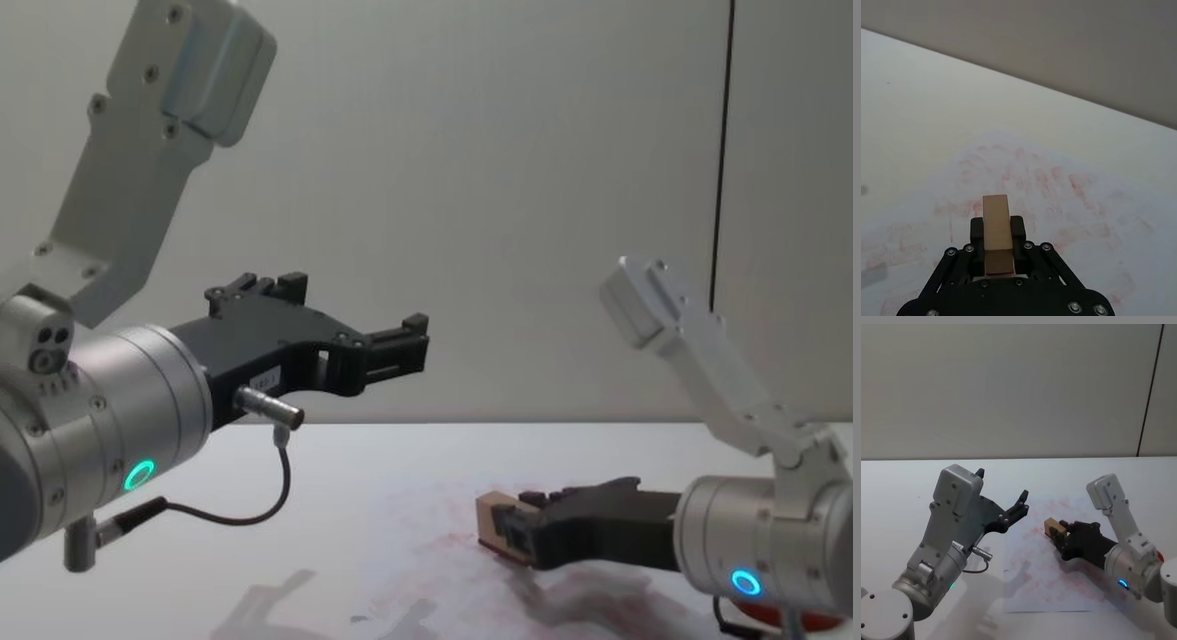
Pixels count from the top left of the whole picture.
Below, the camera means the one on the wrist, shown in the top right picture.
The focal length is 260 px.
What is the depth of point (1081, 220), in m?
0.221
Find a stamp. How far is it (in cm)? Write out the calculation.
Position in the image: (996, 232)
Endpoints: (983, 235), (1011, 234)
Size in the image = √((1011 − 983)² + (235 − 234)²) = 28 px
Actual size ≈ 1.7 cm
Distance from the camera = focal length × actual size / size in the image = 260 × 1.7 / 28 = 15.8 cm
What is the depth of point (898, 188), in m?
0.234
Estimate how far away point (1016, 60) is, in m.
0.411
